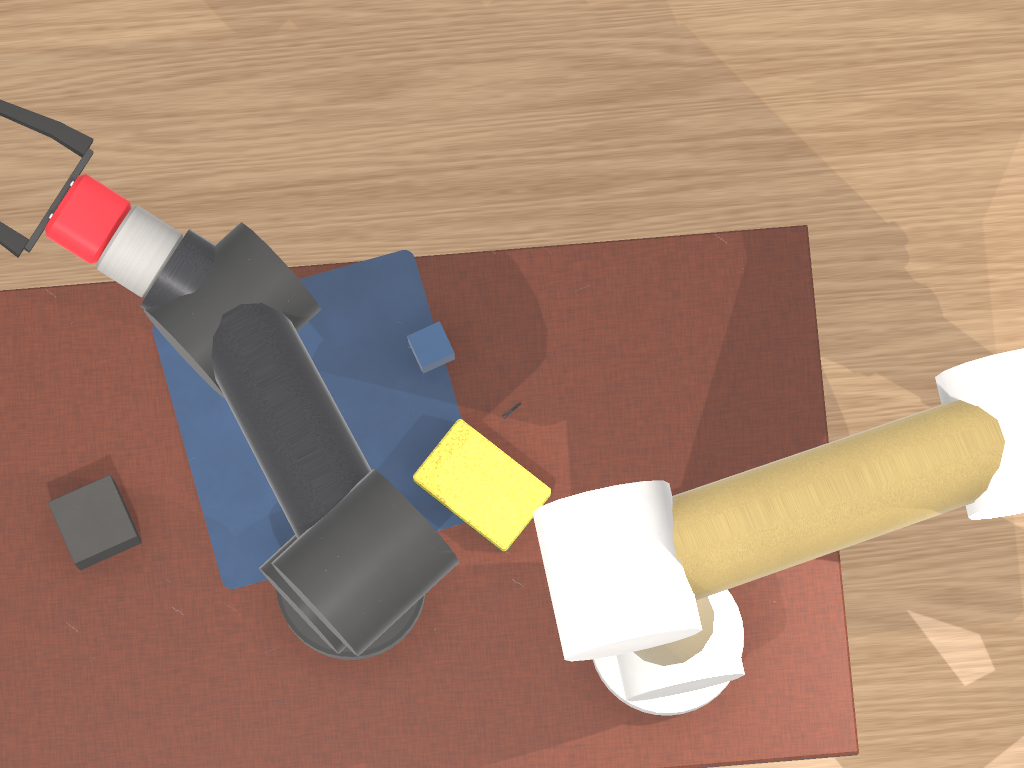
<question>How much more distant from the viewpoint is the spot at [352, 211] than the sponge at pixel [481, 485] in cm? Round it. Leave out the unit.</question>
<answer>72</answer>
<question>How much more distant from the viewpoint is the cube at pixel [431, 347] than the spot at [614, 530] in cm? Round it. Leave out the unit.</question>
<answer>68</answer>
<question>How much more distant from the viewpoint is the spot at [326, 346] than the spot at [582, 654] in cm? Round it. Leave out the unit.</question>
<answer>69</answer>
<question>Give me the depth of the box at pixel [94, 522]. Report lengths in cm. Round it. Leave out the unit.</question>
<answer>363</answer>
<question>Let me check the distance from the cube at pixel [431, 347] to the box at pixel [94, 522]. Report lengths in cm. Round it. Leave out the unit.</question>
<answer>35</answer>
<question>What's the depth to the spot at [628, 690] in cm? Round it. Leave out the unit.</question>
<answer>350</answer>
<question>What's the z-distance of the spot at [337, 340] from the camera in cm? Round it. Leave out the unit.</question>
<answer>371</answer>
